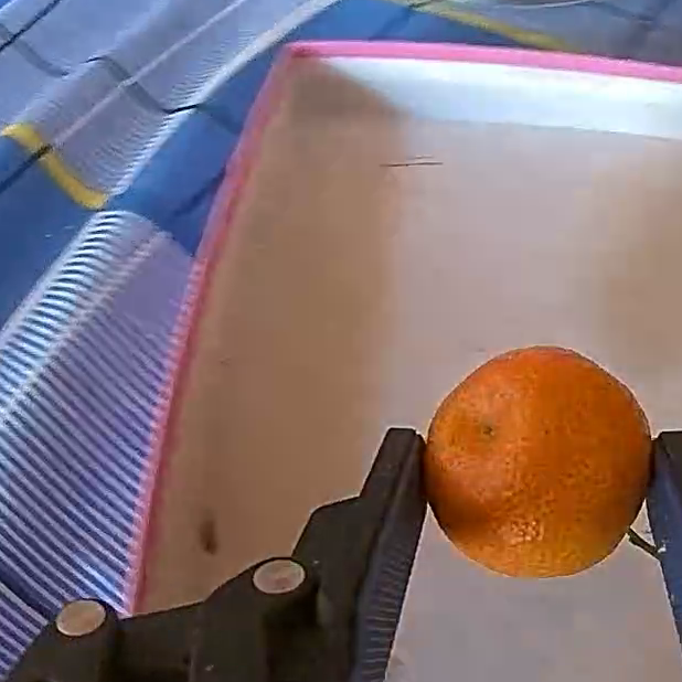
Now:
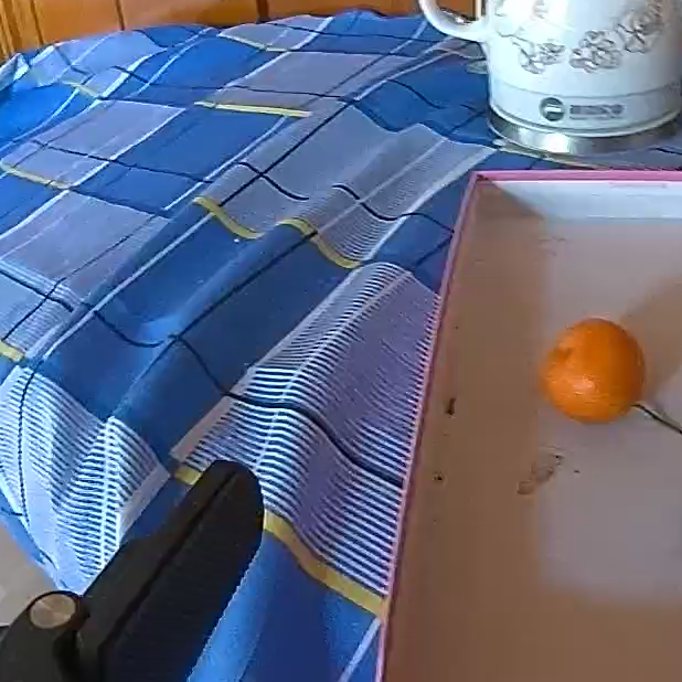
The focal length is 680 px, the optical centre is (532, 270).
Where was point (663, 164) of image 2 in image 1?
[606, 36]
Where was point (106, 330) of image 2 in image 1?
out of view
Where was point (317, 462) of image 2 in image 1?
[8, 641]
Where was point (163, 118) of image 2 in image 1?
out of view
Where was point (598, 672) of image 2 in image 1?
out of view
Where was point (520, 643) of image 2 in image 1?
out of view
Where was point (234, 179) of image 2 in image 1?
out of view
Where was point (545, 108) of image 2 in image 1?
out of view
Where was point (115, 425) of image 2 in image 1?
out of view
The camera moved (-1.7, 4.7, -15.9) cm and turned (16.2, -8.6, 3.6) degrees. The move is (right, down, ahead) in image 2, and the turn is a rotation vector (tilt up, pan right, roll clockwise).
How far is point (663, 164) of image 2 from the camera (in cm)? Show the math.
Same point in image 1: (606, 36)
Lens distortion: too large to triangulate
Depth ≈ 46.5 cm
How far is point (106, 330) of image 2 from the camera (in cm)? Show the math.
Same point in image 1: out of view, so can't triangulate
Depth ≈ 32.1 cm
